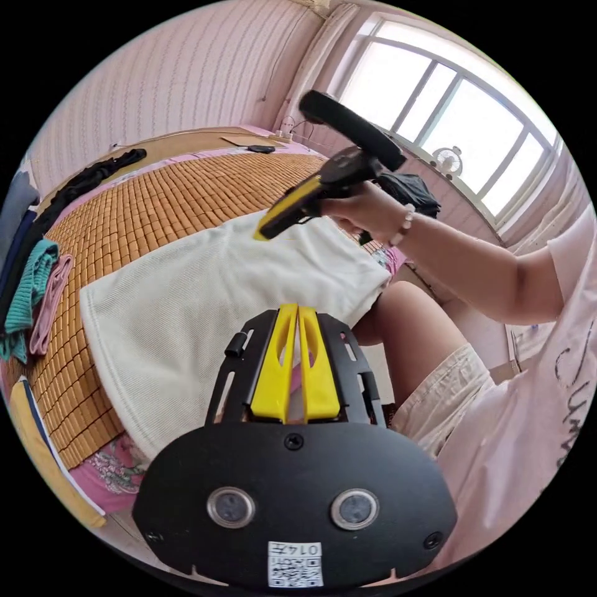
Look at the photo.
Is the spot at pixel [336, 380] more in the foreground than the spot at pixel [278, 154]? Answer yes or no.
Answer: yes
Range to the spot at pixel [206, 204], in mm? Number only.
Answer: 365
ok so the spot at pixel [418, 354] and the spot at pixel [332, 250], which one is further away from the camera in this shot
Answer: spot at pixel [332, 250]
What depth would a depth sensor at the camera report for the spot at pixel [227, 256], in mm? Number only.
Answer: 270
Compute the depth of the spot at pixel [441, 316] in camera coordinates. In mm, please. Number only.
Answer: 279
